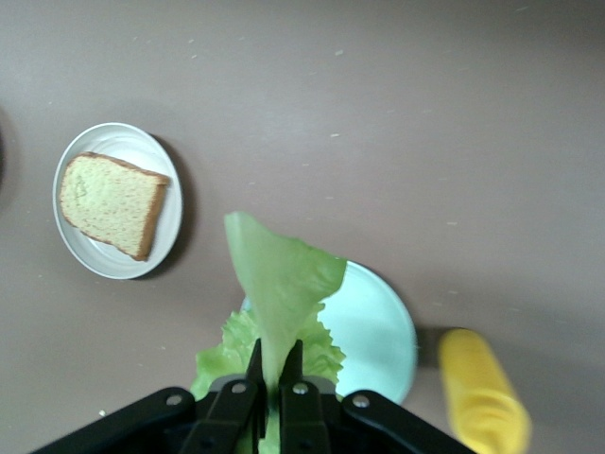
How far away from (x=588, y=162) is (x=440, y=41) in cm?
18.3

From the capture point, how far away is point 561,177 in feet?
1.13

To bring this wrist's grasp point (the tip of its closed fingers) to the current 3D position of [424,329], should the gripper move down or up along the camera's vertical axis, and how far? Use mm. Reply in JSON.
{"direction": "down", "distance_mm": 49}

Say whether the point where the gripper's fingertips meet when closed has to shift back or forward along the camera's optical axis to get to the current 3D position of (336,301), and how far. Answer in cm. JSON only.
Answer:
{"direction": "forward", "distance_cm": 24.8}

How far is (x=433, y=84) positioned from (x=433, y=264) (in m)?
0.18

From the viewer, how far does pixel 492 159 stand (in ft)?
1.18

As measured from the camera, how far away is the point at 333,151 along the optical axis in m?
0.41

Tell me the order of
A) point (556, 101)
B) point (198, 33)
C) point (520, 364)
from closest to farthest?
point (556, 101) < point (520, 364) < point (198, 33)

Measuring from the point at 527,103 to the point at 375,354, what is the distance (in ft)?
0.97

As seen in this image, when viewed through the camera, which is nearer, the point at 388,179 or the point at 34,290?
the point at 388,179

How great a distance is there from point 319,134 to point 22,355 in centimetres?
57.2

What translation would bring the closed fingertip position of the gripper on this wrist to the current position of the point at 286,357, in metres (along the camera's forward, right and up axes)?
(-0.025, 0.004, 0.011)

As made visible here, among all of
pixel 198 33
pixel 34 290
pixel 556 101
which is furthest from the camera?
pixel 34 290

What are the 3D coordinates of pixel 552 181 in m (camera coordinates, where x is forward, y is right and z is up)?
(0.348, 0.238, 0.046)

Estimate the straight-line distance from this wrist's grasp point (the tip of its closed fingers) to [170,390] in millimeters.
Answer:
60

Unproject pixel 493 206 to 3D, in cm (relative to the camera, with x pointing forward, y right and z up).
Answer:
(36.4, 18.9, 2.2)

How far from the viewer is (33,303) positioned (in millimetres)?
552

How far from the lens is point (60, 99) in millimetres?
505

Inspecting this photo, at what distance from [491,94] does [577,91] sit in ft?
0.24

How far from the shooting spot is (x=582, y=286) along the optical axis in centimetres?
34.8

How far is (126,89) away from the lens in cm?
47.5

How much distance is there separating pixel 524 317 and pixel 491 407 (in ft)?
0.49

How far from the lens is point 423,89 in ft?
1.23

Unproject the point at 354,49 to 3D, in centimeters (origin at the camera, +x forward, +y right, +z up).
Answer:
(39.0, 5.3, 19.2)

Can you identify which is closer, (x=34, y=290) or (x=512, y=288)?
(x=512, y=288)

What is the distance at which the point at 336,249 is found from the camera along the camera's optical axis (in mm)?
414

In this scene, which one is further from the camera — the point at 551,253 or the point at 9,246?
the point at 9,246
